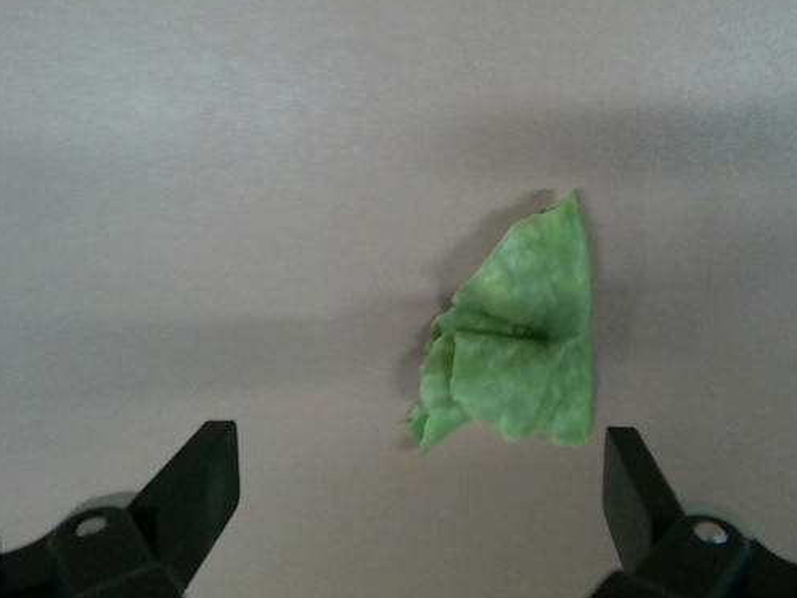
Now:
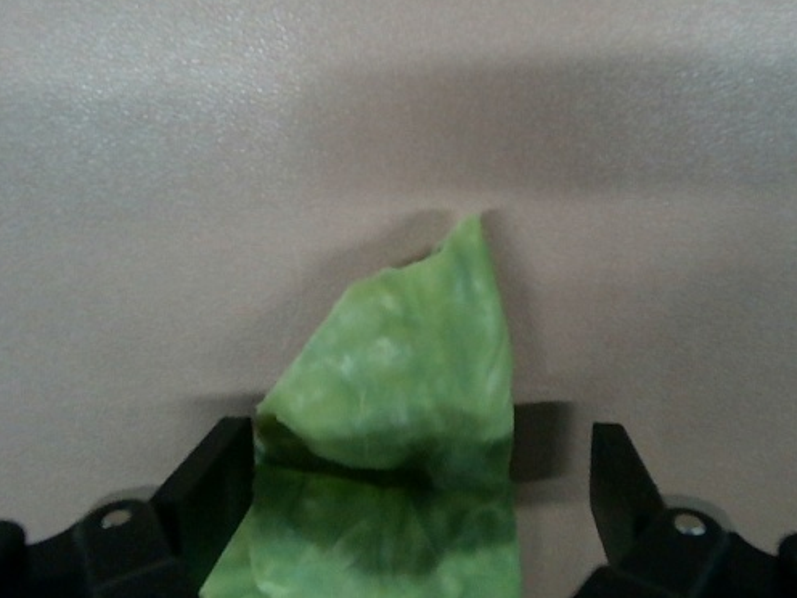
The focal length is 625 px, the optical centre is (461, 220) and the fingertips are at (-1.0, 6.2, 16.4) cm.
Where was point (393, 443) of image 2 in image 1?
[531, 307]
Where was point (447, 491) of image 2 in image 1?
[556, 336]
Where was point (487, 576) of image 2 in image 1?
[575, 386]
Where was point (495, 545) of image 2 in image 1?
[580, 368]
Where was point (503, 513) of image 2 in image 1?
[585, 349]
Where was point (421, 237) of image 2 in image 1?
[540, 203]
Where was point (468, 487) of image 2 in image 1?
[568, 334]
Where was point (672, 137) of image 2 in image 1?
[670, 150]
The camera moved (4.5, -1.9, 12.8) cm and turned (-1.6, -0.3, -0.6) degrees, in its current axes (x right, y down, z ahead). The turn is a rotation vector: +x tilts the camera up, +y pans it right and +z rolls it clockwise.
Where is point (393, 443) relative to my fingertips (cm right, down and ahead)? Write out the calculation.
Same point in image 1: (531, 307)
Lens distortion: small
Without the rotation = (531, 307) rotated by (1.6, 0.3, 0.6) degrees = (533, 290)
Parallax in y = 290 - 443 = -153 px
Pixels from centre = 290 - 220 = 70 px
Depth = (focal length * move down - pixels from centre * move ahead) / parallax = (625 * (-1.9) - 70 * 12.8) / (-153) = (-1187.5 - 896) / (-153) = -2083.5 / (-153) = 13.6 cm
Right of the camera = (x - centre x) * depth / focal length = (393 - 461) * 13.6 / 625 = -1.5 cm
Down from the camera = (y - centre y) * depth / focal length = (443 - 220) * 13.6 / 625 = 4.9 cm
Offset = (right, down, depth) - fingertips = (-1.5, 4.9, 13.6) - (-1.0, 6.2, 16.4) = (-0.5, -1.3, -2.8) cm
Would closing now pinch that exact spot? maybe
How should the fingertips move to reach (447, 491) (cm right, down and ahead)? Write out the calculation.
Same point in image 1: (556, 336)
Lens distortion: small
Without the rotation = (556, 336) rotated by (1.6, 0.3, 0.6) degrees = (558, 319)
Parallax in y = 319 - 491 = -172 px
Pixels from centre = 319 - 220 = 99 px
Depth = (focal length * move down - pixels from centre * move ahead) / parallax = (625 * (-1.9) - 99 * 12.8) / (-172) = (-1187.5 - 1267.2) / (-172) = -2454.7 / (-172) = 14.3 cm
Right of the camera = (x - centre x) * depth / focal length = (447 - 461) * 14.3 / 625 = -0.3 cm
Down from the camera = (y - centre y) * depth / focal length = (491 - 220) * 14.3 / 625 = 6.2 cm
Offset = (right, down, depth) - fingertips = (-0.3, 6.2, 14.3) - (-1.0, 6.2, 16.4) = (0.7, 0.0, -2.1) cm
Would closing now pinch that exact spot? yes
